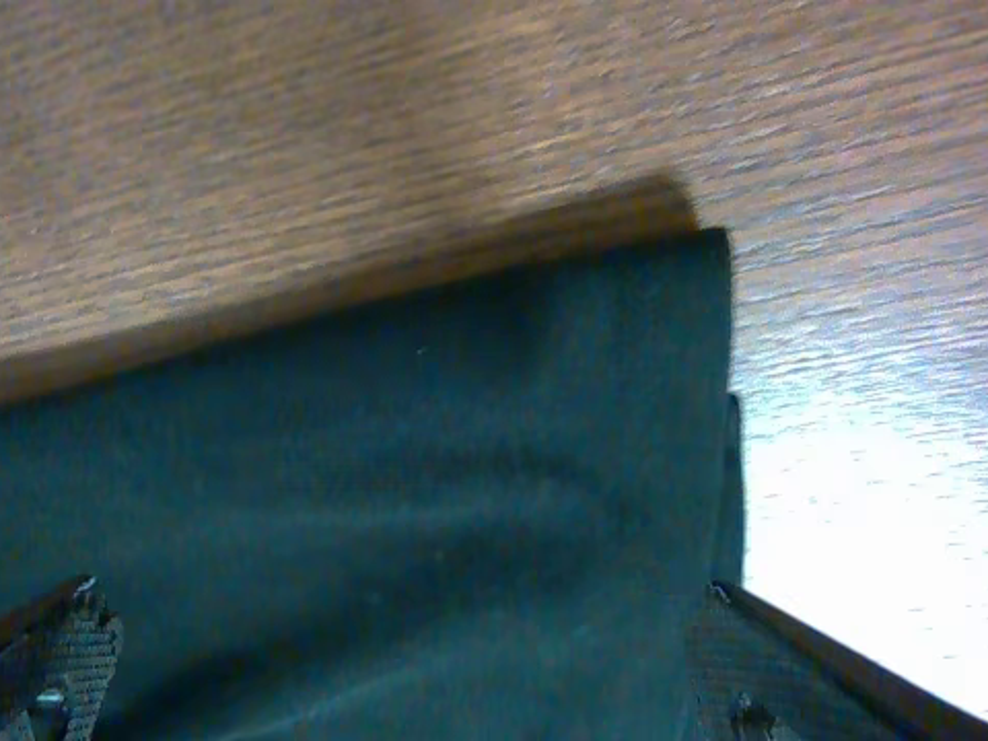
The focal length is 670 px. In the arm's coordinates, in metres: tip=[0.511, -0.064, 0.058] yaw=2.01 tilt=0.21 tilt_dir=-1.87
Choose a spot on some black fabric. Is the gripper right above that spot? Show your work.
Black fabric: at (385, 505)
Going straight down, the gripper lands at: (440, 449)
Gap right in the picture ≈ -0.012 m
Gap up in the picture ≈ -0.016 m
Picture right, in the arm's axes = (cos(yaw), sin(yaw)) = (cos(2.01), sin(2.01)) = (-0.425, 0.905)
Picture up, in the arm's axes = (-sin(yaw), cos(yaw)) = (-0.905, -0.425)
Move = gap right × picture right + gap up × picture up = -0.012 × (-0.425, 0.905) + (-0.016) × (-0.905, -0.425) = (0.020, -0.004) m
New position = tip + move = (0.511, -0.064) + (0.020, -0.004) = (0.531, -0.068) m
Length of the move = √(0.020² + (-0.004)²) = 0.02040 m
Lined up (within 0.02 m)? 0.02040 ≥ 0.02, so no
